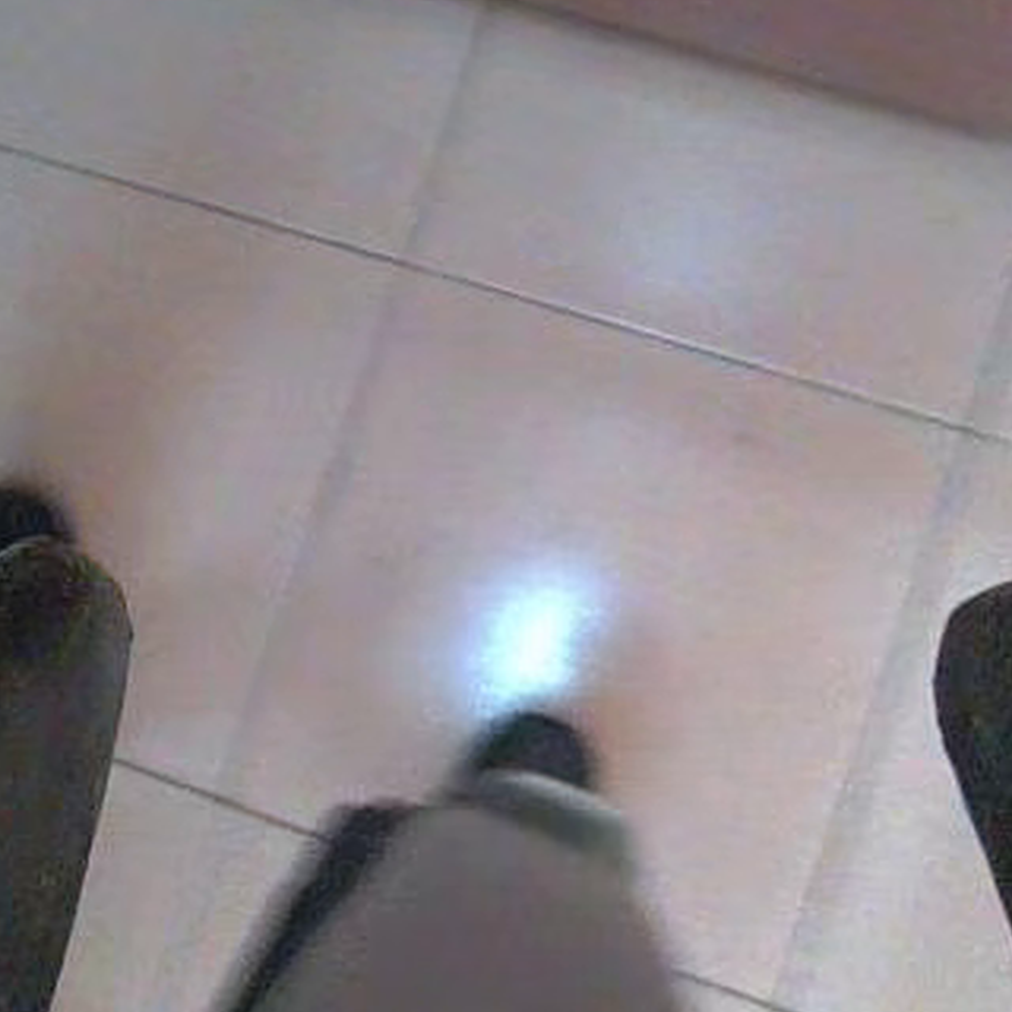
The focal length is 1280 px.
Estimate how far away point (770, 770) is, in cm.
62.4
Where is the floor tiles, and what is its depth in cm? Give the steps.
Pixel: (672, 213)
Edge pixels: (452, 133), (1003, 289)
Size in the image = √((1003 − 452)² + (289 − 133)²) = 573 px
Actual size ≈ 28.5 cm
Depth = focal length × actual size / size in the image = 1280 × 28.5 / 573 = 63.7 cm
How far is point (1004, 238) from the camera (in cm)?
61.7
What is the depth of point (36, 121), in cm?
69.9
